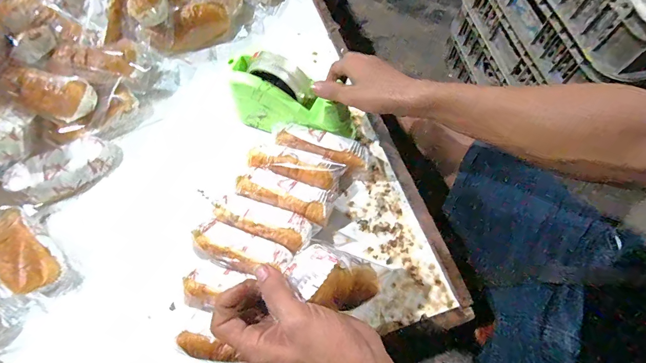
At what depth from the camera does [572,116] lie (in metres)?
0.298

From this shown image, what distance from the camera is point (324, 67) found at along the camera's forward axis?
59.0cm

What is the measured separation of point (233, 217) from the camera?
42.5cm

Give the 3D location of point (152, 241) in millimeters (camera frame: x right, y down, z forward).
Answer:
(-248, 87, 478)

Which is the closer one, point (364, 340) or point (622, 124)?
point (364, 340)

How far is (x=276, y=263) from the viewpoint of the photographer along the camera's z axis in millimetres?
398

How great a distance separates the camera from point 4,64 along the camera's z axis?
0.486 m

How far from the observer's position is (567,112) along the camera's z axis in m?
0.300

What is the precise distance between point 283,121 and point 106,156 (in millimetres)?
290

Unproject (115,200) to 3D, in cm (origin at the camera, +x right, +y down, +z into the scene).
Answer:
(-31.8, 2.9, 50.6)

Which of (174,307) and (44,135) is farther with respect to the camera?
(44,135)

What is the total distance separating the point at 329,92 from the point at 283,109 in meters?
0.089

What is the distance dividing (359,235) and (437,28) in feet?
2.908

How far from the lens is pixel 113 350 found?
427 millimetres

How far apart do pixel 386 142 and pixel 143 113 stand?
0.405 m

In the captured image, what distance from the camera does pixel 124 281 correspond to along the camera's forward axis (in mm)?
456

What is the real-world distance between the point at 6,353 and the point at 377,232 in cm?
51.3

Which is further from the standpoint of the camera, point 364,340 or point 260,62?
point 260,62

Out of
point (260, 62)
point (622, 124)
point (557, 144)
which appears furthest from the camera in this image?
point (260, 62)

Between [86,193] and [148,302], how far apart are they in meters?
0.206

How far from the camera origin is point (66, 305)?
0.450m

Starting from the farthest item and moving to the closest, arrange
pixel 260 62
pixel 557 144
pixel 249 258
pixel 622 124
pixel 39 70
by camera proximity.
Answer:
pixel 39 70, pixel 260 62, pixel 249 258, pixel 557 144, pixel 622 124

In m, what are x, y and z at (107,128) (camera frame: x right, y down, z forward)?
(-0.347, -0.085, 0.532)
